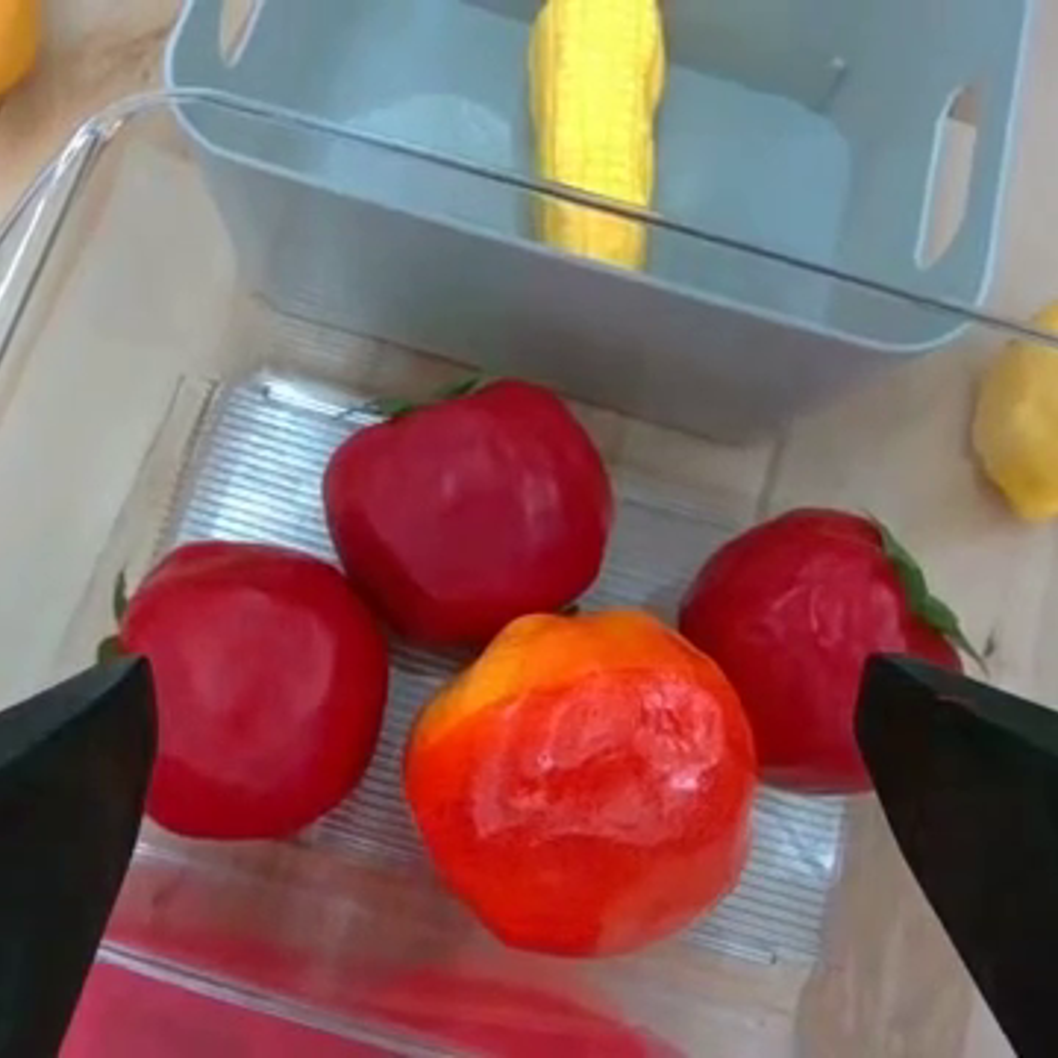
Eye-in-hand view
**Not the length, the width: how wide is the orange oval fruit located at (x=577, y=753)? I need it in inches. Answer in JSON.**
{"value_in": 3}

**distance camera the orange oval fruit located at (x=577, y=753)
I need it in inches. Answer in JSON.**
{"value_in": 7}

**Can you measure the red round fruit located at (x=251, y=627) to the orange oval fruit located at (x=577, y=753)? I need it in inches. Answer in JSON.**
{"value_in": 3}

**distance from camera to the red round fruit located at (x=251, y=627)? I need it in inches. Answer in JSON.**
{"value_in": 8}

